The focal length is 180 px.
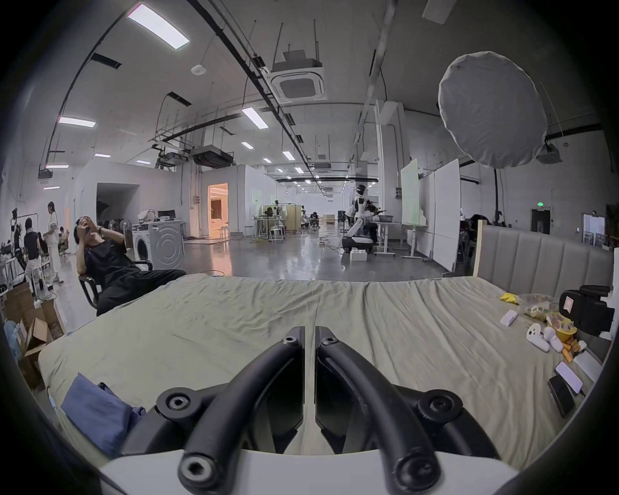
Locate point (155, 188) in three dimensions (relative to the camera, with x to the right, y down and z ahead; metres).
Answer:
(-5.615, -2.185, 4.896)

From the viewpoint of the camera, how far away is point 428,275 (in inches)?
95.19

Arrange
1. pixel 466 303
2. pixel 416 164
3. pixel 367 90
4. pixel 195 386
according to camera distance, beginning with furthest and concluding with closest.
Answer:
pixel 367 90 > pixel 416 164 > pixel 466 303 > pixel 195 386

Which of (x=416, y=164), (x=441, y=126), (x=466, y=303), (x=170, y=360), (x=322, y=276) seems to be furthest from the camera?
(x=441, y=126)

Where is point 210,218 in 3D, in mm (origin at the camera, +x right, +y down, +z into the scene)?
(-3944, -1173, 6593)

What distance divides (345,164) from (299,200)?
2.427m

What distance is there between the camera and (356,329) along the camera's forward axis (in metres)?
0.544

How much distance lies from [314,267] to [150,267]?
2494 mm

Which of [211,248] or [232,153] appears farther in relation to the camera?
[232,153]

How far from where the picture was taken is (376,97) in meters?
3.930

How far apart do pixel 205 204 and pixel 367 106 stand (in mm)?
6727

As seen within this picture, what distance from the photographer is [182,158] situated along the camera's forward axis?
5.388 m

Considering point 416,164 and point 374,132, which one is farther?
point 374,132

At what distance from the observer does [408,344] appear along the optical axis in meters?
0.444

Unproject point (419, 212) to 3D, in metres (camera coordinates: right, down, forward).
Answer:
(2.226, -0.729, 3.269)

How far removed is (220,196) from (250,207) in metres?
1.452

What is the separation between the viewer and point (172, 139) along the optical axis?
452.8 cm

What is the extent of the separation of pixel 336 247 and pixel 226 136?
5945 millimetres

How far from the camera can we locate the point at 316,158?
24.256 feet

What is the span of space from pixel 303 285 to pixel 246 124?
22.130 ft

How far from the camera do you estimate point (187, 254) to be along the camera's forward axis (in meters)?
4.092

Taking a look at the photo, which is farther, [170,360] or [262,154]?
[262,154]

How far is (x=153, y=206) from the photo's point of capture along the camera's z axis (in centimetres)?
488.1
